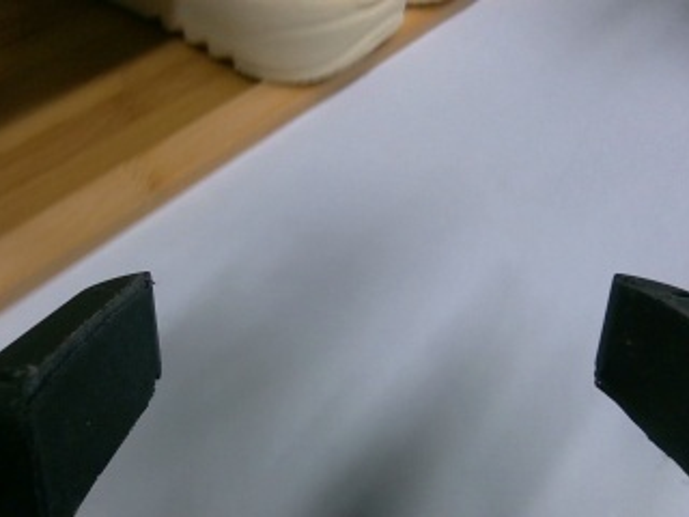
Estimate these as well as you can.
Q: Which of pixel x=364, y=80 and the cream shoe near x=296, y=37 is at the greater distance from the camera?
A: Pixel x=364, y=80
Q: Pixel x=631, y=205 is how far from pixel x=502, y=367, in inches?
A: 3.8 inches
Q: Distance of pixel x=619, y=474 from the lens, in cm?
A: 14.2 centimetres
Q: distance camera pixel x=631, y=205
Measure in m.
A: 0.194 metres
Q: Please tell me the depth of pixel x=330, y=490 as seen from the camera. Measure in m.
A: 0.134 metres
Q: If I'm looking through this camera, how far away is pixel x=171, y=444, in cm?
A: 13.7 centimetres
